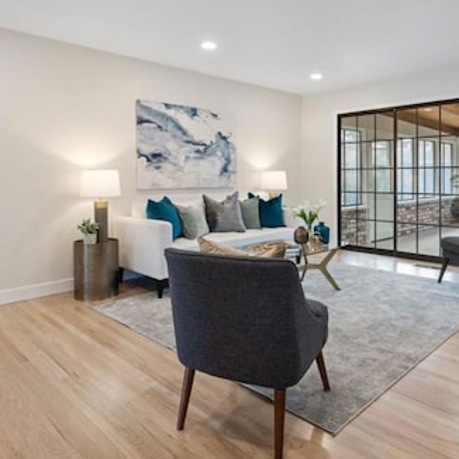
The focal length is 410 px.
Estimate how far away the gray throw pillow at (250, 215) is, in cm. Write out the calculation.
Opposite edges: (249, 197), (251, 229)
Real size ≈ 39.4 cm
Size in pixels = √((251 − 249)² + (229 − 197)²) = 32 px
Depth = focal length × real size / size in pixels = 410 × 39.4 / 32 = 504.8 cm
